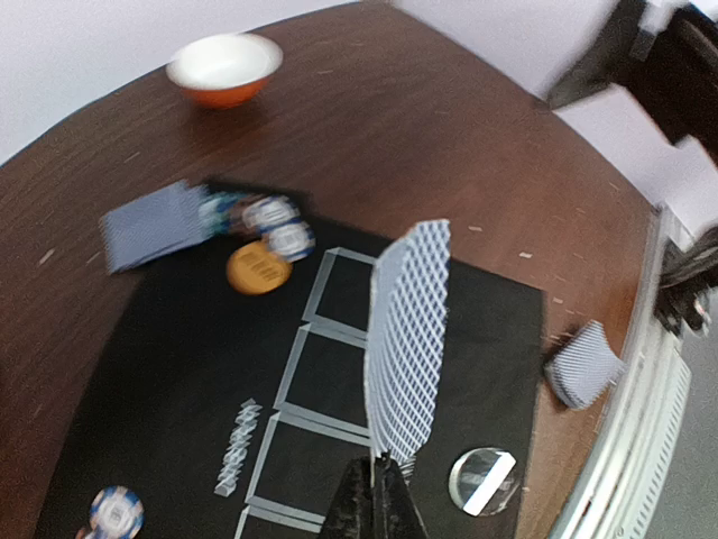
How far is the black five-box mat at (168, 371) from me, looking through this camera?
The depth is 26.3 cm.
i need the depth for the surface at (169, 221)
It's roughly 30.7 cm from the lens.
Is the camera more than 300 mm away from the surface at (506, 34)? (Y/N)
Y
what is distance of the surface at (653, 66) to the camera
Its depth is about 12.4 cm.
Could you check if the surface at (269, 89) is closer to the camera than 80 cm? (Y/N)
Y
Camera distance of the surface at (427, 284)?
Its depth is about 11.3 cm.
